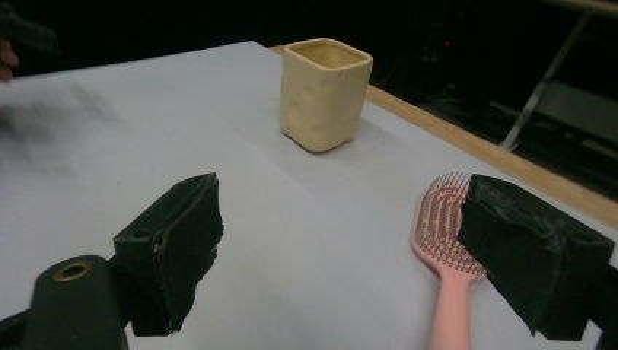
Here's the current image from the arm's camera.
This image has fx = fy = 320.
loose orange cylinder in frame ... False.
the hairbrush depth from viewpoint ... 27 cm.
